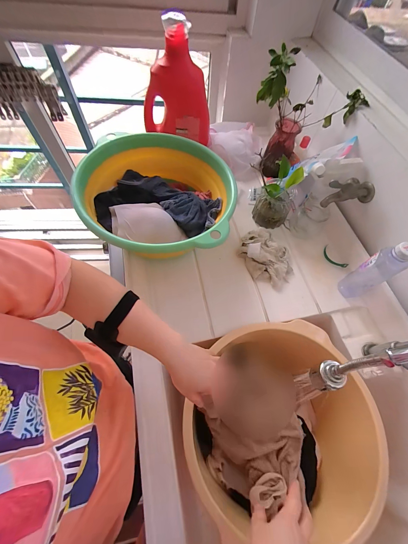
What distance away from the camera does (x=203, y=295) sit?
56.6 cm

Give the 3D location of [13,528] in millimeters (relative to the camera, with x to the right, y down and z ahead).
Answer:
(-150, 203, 181)

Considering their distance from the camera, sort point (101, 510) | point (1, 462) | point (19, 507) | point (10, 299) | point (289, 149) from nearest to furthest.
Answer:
point (19, 507) → point (1, 462) → point (10, 299) → point (101, 510) → point (289, 149)

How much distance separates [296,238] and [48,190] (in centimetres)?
187.8

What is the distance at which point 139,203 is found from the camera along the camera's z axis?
563mm

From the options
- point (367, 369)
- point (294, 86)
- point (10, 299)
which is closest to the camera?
point (10, 299)

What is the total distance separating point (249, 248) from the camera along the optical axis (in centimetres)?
59.1

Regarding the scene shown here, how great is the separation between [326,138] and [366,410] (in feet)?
2.386

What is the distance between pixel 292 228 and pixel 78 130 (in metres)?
1.234

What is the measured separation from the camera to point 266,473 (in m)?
0.439

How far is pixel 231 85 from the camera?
39.20 inches

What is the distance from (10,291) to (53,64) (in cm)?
116.4

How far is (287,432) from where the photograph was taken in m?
0.466

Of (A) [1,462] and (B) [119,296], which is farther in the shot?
(B) [119,296]

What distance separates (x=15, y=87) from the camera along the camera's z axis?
867mm

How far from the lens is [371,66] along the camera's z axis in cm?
66.7

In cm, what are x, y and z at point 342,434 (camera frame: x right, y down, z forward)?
(33.2, 38.9, 54.9)

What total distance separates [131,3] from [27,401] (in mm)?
1083

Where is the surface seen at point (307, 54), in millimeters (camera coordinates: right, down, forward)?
(313, -660, 694)

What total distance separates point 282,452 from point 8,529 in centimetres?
45.6

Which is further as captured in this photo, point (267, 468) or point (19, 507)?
point (267, 468)

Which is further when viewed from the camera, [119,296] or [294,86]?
[294,86]

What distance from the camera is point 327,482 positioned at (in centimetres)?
50.8
